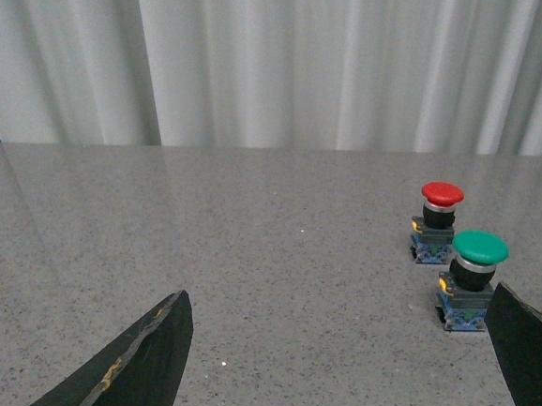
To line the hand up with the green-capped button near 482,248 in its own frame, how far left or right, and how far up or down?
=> 12.2 cm to the right; 8.0 cm down
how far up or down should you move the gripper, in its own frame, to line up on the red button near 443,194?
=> 8.0 cm down
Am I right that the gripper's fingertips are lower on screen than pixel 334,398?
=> no
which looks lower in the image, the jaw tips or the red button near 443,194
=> the jaw tips
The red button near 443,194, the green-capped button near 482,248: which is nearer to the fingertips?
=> green-capped button
